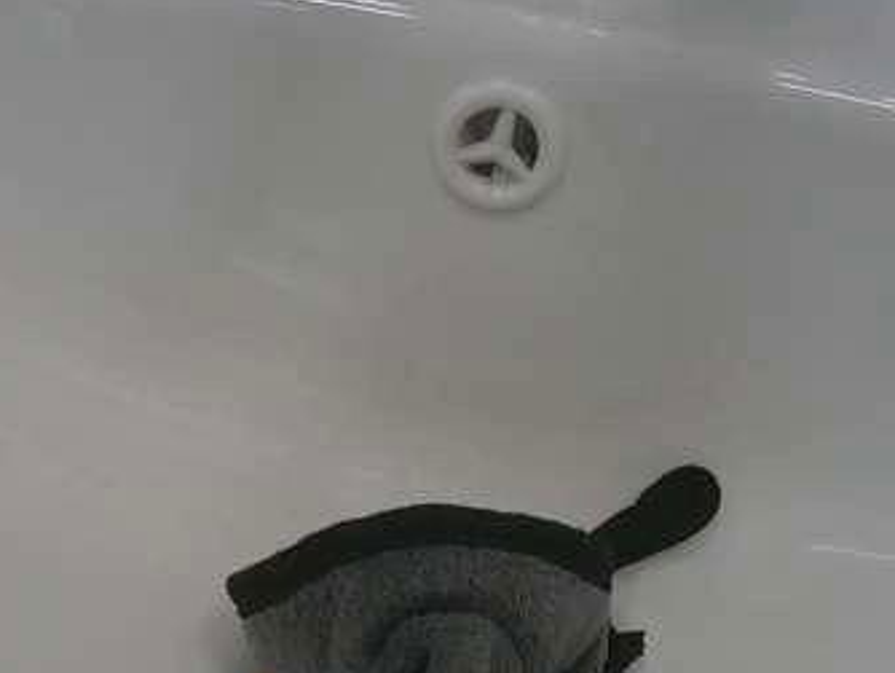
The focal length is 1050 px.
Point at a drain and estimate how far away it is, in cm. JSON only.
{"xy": [497, 140], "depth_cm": 22.9}
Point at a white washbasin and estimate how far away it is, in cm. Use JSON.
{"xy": [14, 261], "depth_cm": 26.4}
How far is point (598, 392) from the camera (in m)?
0.253
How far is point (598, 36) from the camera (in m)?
0.220
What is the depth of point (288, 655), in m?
0.205
